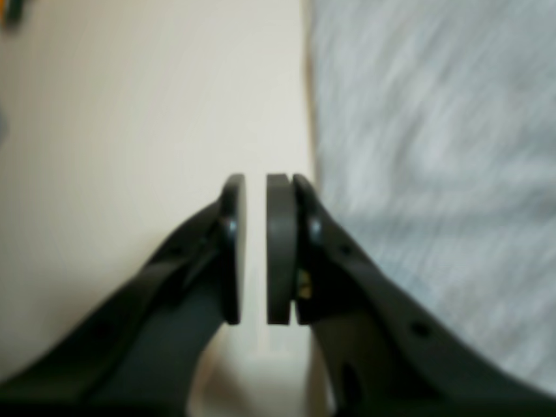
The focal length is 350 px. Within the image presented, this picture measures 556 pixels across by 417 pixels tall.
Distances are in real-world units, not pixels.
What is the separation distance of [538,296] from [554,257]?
0.055 feet

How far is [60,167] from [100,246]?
9.9cm

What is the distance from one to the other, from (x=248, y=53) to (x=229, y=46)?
1.9cm

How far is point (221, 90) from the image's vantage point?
9.37 inches

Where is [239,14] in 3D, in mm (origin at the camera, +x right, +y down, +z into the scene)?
(-26, -130, 238)

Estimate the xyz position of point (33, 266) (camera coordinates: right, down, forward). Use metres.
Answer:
(-0.232, 0.055, 0.324)

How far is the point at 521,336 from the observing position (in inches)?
5.76

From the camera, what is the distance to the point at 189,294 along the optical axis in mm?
79

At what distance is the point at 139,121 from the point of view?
0.276 m

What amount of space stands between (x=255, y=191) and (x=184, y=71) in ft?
0.374

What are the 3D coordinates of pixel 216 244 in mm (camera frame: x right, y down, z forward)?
(-16, 9, 89)

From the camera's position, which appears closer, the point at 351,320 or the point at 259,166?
the point at 351,320

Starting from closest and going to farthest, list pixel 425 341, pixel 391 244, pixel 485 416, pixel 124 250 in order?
pixel 485 416, pixel 425 341, pixel 391 244, pixel 124 250

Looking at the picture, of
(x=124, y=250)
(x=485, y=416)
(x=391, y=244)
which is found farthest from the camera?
(x=124, y=250)

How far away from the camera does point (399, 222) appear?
0.569ft

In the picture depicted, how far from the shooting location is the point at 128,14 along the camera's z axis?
298mm

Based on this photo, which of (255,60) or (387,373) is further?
(255,60)

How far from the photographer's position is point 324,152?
0.196 m

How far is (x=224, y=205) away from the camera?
0.100 metres

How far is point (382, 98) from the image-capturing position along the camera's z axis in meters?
0.187

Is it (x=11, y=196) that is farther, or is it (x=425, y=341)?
(x=11, y=196)

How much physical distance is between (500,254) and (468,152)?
0.047m
